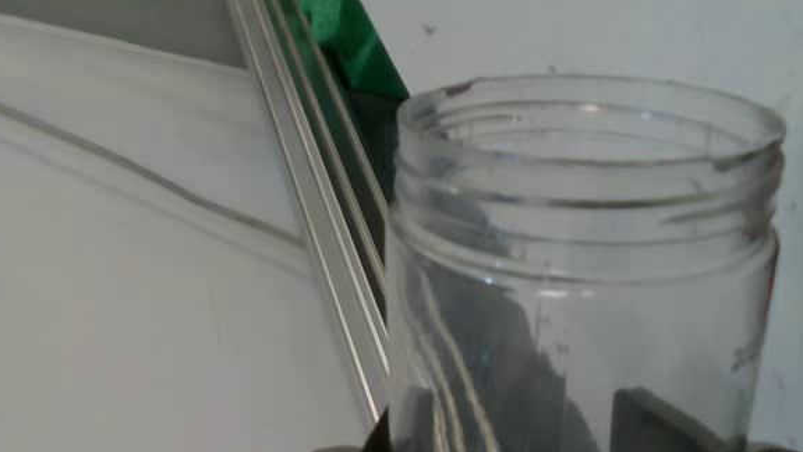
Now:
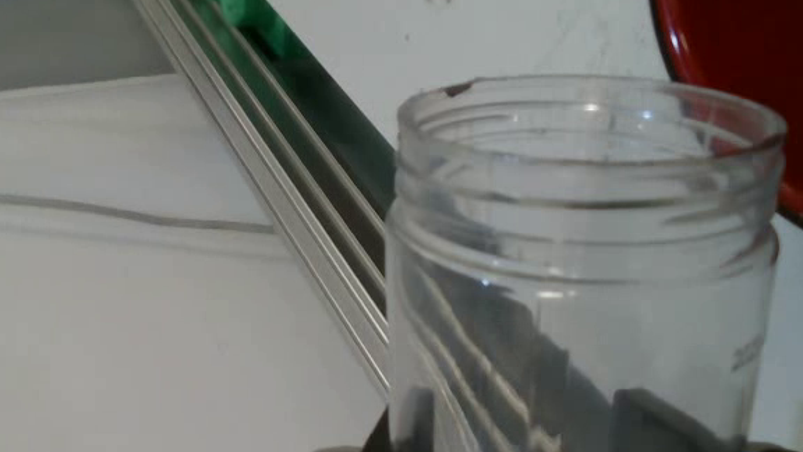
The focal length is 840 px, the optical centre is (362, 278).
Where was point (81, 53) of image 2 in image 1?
[161, 22]
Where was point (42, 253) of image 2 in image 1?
[74, 194]
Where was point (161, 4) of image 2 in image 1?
[253, 2]
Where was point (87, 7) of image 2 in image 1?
out of view
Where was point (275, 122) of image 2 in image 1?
[335, 142]
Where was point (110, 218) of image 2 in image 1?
[148, 182]
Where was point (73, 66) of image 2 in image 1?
[150, 31]
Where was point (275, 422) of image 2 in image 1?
[255, 425]
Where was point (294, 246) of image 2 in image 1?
[319, 264]
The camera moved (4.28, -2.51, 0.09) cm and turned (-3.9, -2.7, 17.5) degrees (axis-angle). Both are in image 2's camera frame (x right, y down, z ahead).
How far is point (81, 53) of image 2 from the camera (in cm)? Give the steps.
Match in image 1: (161, 22)
Lens distortion: small
Without the rotation = (161, 22) rotated by (3.9, 2.7, -17.5) degrees = (122, 30)
Disparity in x = 122 - 81 = 41 px
Pixels from centre = 122 - 362 = -240 px
Depth = (focal length * move right - pixels from centre * move ahead) / disparity = (840 * 4.28 - (-240) * 0.09) / 41 = (3595.2 - (-21.6)) / 41 = 3616.8 / 41 = 88.2 cm
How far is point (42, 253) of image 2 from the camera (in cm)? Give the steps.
Match in image 1: (74, 194)
Lens distortion: small
Without the rotation = (74, 194) rotated by (3.9, 2.7, -17.5) degrees = (95, 222)
Disparity in x = 95 - 42 = 53 px
Pixels from centre = 95 - 362 = -267 px
Depth = (focal length * move right - pixels from centre * move ahead) / disparity = (840 * 4.28 - (-267) * 0.09) / 53 = (3595.2 - (-24.03)) / 53 = 3619.23 / 53 = 68.3 cm
